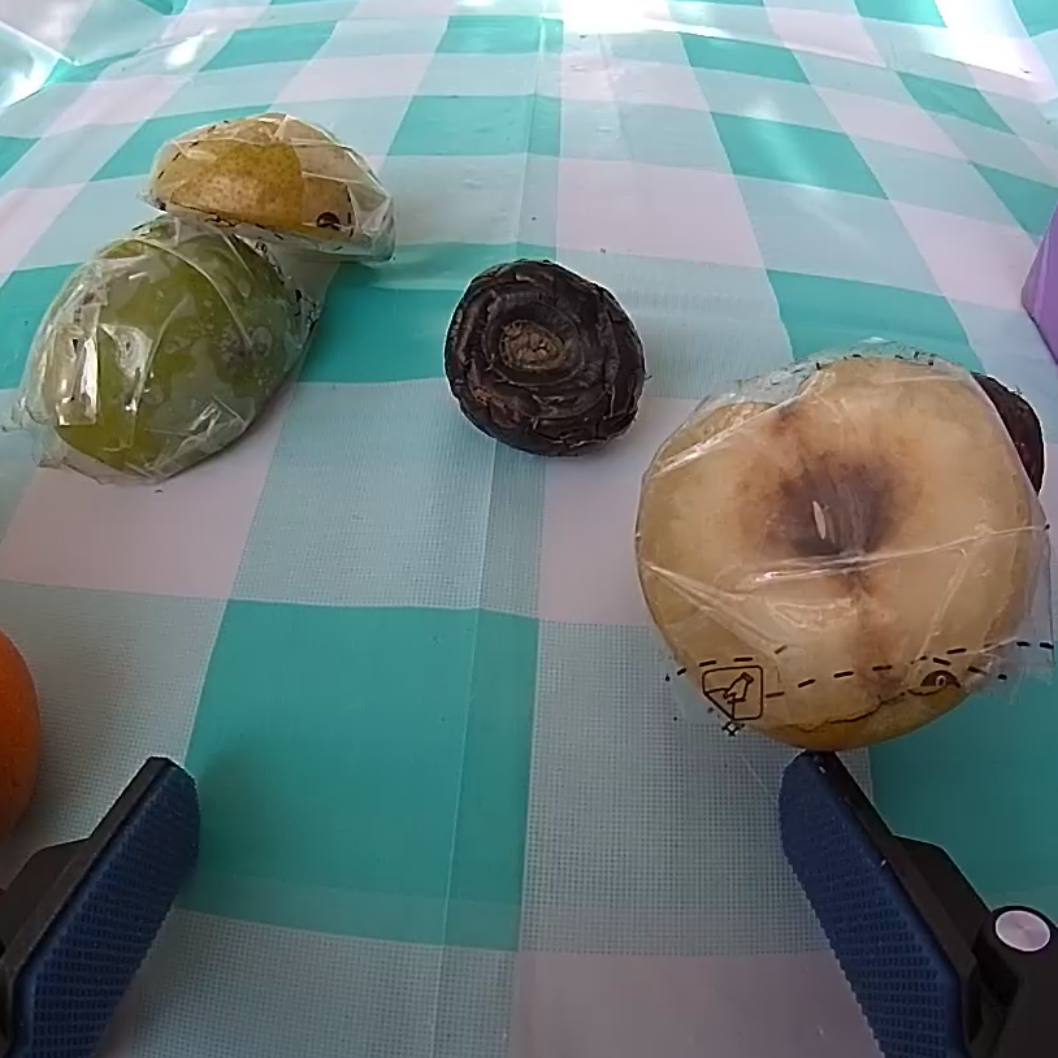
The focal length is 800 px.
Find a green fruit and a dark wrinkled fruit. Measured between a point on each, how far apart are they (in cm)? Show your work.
Green fruit: pixel (164, 347), depth ≈ 14.4 cm
Dark wrinkled fruit: pixel (540, 352), depth ≈ 14.7 cm
Gap in the image plane ≈ 7.3 cm
Depth gap = 14.7 - 14.4 = 0.3 cm
Total distance = sqrt(gap in the image plane^2 + depth gap^2) = sqrt(7.3^2 + 0.3^2) = 7.3 cm
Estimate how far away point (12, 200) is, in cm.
24.3
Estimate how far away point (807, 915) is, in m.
0.106
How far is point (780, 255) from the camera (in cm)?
20.4
